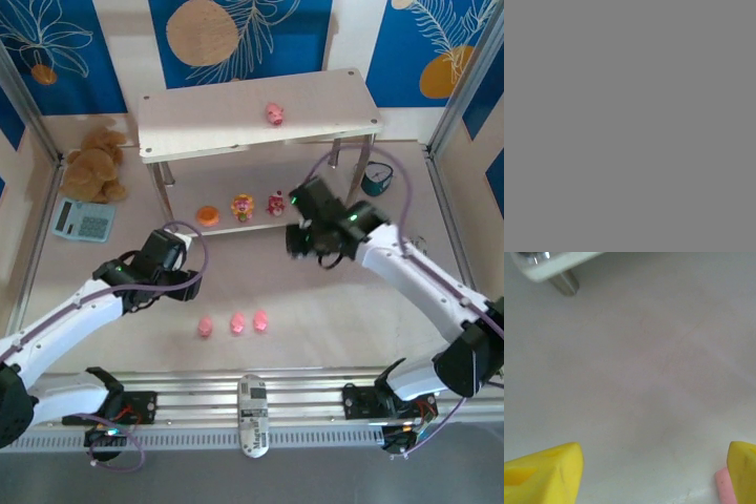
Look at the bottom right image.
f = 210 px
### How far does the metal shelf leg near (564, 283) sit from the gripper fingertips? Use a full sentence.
The distance from the fingertips to the metal shelf leg near (564, 283) is 184 millimetres.

